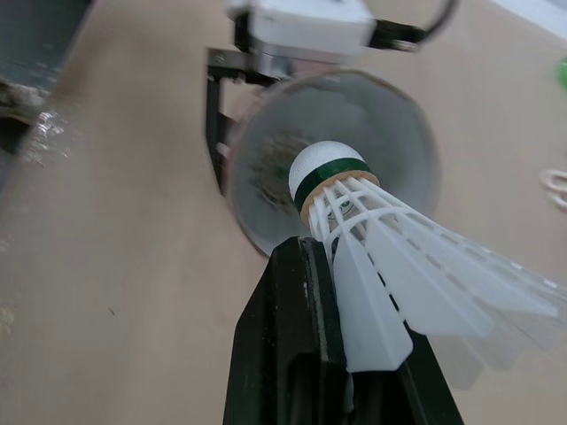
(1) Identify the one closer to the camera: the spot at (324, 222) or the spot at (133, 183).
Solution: The spot at (324, 222).
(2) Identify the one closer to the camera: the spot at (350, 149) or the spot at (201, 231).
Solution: The spot at (350, 149).
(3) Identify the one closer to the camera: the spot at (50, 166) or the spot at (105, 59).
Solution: The spot at (50, 166).
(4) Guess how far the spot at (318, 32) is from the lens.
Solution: 11.9 cm.
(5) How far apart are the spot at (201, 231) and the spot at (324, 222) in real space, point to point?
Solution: 14.2 cm.
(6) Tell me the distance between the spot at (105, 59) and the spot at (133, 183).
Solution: 10.3 cm.
